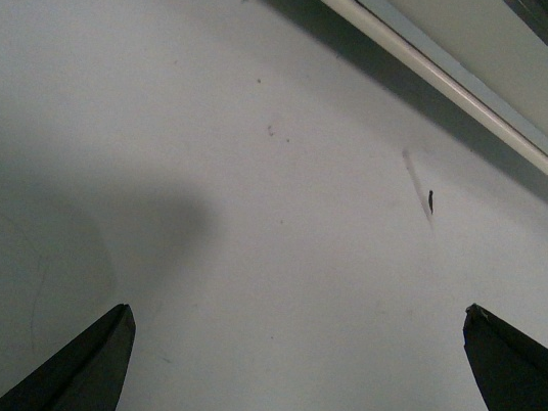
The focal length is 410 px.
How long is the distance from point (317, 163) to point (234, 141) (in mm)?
42

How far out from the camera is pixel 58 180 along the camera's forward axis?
0.381 ft

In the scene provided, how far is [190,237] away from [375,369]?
0.093m

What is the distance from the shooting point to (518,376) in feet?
0.271

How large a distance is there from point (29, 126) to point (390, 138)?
0.562ft

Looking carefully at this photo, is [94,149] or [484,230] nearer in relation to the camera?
[94,149]

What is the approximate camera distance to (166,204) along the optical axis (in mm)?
134

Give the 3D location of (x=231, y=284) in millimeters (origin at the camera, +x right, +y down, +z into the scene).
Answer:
(-15, 27, 138)

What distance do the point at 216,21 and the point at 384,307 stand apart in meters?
0.143

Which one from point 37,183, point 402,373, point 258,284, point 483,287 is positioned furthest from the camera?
point 483,287

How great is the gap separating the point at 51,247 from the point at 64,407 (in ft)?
0.177

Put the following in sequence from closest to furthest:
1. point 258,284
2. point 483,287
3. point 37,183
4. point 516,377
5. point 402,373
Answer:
point 516,377
point 37,183
point 258,284
point 402,373
point 483,287

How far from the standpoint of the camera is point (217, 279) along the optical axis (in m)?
0.136

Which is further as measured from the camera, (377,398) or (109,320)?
(377,398)

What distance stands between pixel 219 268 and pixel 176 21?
0.100 metres

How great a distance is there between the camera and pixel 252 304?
14.0 centimetres

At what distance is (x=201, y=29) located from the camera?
17.0 centimetres

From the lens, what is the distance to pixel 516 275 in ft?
0.839

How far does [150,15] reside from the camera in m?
0.157

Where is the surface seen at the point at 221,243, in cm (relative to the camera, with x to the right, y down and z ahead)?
(-1.8, 1.3, 14.2)

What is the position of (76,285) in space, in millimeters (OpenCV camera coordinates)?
(-55, 22, 110)

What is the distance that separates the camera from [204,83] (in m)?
0.161
